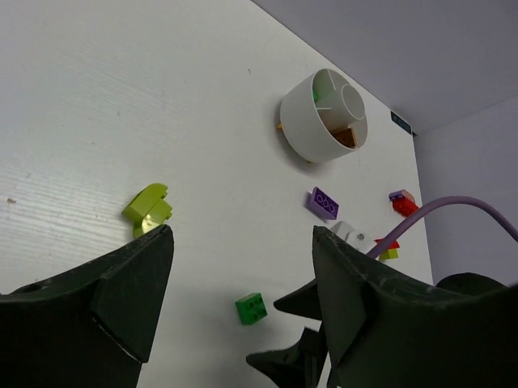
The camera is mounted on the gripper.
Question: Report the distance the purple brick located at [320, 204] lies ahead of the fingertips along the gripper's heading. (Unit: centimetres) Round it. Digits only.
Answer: 26

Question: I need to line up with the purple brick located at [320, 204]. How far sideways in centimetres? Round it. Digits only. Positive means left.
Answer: -12

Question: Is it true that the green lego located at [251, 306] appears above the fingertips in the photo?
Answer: no

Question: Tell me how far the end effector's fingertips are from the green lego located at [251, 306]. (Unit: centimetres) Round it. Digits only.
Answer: 29

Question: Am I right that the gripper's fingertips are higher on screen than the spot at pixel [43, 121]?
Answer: no

